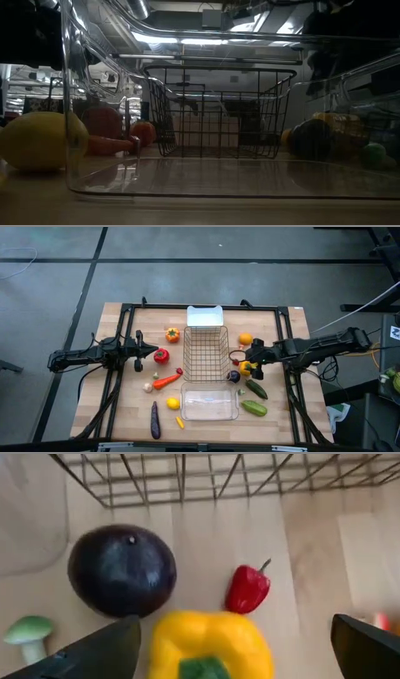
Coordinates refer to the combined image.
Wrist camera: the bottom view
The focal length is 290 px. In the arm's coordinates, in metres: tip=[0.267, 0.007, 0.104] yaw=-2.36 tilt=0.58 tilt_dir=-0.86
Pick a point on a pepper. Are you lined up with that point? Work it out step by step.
Pepper: pixel (208, 672)
Going straight down, the gripper lands at: (225, 638)
Gap right in the image ~ -0.008 m
Gap up in the image ~ -0.017 m
Image right, in the arm's axes = (cos(yaw), sin(yaw)) = (cos(-2.36), sin(-2.36)) = (-0.710, -0.704)
Image up, in the arm's axes = (-sin(yaw), cos(yaw)) = (0.704, -0.710)
Move = gap right * image right + gap up * image up = -0.008 * (-0.710, -0.704) + (-0.017) * (0.704, -0.710) = (-0.006, 0.018) m
New position = tip + move = (0.267, 0.007) + (-0.006, 0.018) = (0.261, 0.025) m
Distance to move = sqrt((-0.006)**2 + 0.018**2) = 0.019 m
Lined up (within 0.02 m)? 0.019 < 0.02, so yes
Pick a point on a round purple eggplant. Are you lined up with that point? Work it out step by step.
Round purple eggplant: pixel (122, 570)
Going straight down, the gripper lands at: (225, 638)
Gap right in the image ~ -0.059 m
Gap up in the image ~ 0.039 m
Image right, in the arm's axes = (cos(yaw), sin(yaw)) = (cos(-2.36), sin(-2.36)) = (-0.710, -0.704)
Image up, in the arm's axes = (-sin(yaw), cos(yaw)) = (0.704, -0.710)
Move = gap right * image right + gap up * image up = -0.059 * (-0.710, -0.704) + 0.039 * (0.704, -0.710) = (0.069, 0.014) m
New position = tip + move = (0.267, 0.007) + (0.069, 0.014) = (0.336, 0.021) m
Distance to move = sqrt(0.069**2 + 0.014**2) = 0.070 m
Lined up (within 0.02 m)? 0.070 >= 0.02, so no
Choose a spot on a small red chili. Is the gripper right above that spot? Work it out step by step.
Small red chili: pixel (247, 588)
Going straight down, the gripper lands at: (225, 638)
Gap right in the image ~ 0.020 m
Gap up in the image ~ 0.036 m
Image right, in the arm's axes = (cos(yaw), sin(yaw)) = (cos(-2.36), sin(-2.36)) = (-0.710, -0.704)
Image up, in the arm's axes = (-sin(yaw), cos(yaw)) = (0.704, -0.710)
Move = gap right * image right + gap up * image up = 0.020 * (-0.710, -0.704) + 0.036 * (0.704, -0.710) = (0.011, -0.040) m
New position = tip + move = (0.267, 0.007) + (0.011, -0.040) = (0.278, -0.033) m
Distance to move = sqrt(0.011**2 + (-0.040)**2) = 0.041 m
Lined up (within 0.02 m)? 0.041 >= 0.02, so no
